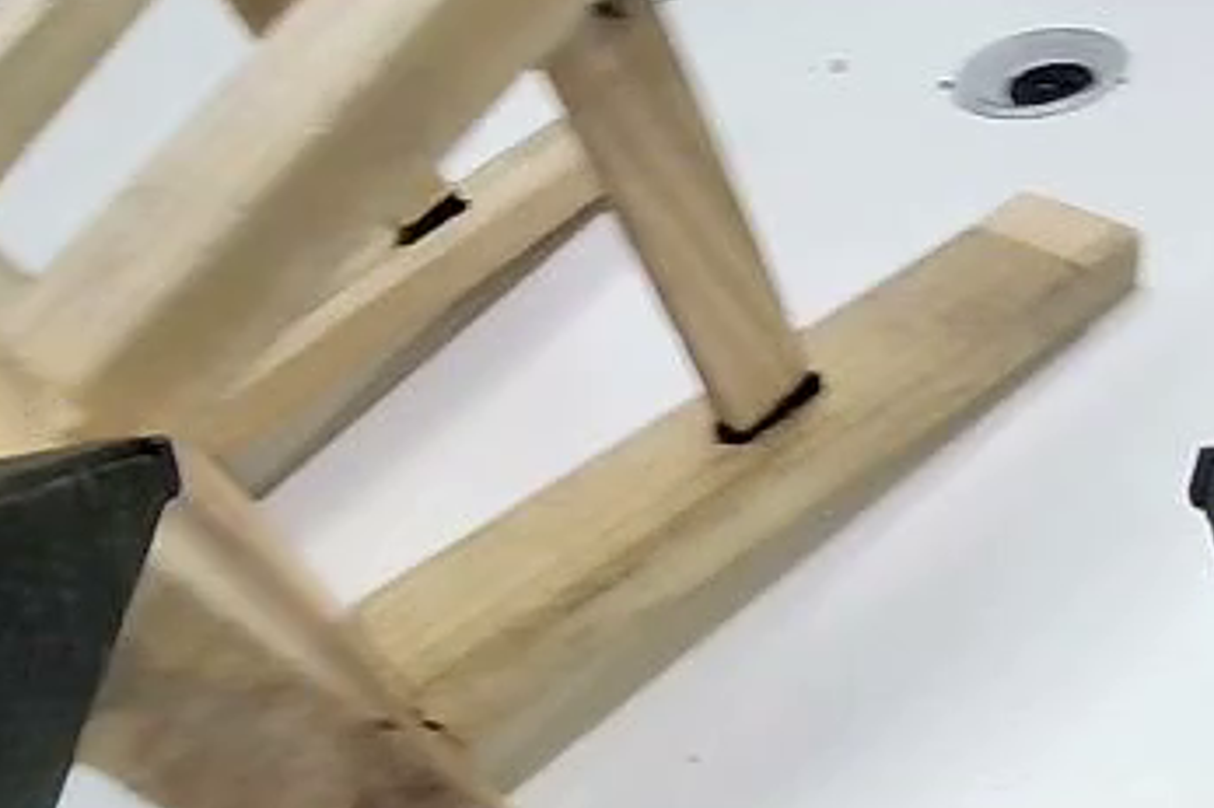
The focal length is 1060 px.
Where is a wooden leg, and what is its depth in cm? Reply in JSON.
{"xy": [620, 82], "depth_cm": 19.1}
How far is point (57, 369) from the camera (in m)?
0.142
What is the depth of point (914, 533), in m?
0.243
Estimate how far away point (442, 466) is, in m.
0.310
